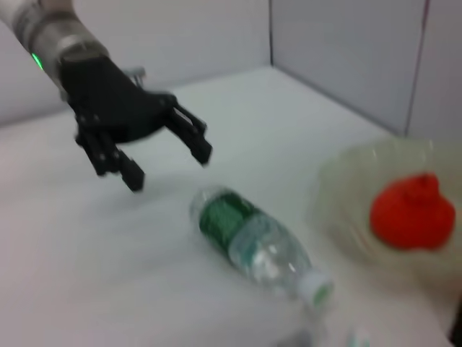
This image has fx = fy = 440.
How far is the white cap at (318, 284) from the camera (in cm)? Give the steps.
Physical size ≈ 3.0 cm
Endpoints: (303, 300), (327, 276)
Apparent size = √((327 - 303)² + (300 - 276)²) = 34 px
Distance = focal length × physical size / apparent size = 440 × 3.0 / 34 = 38.8 cm
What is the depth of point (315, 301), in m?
0.37
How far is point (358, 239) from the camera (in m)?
0.40
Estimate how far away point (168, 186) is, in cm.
57.9
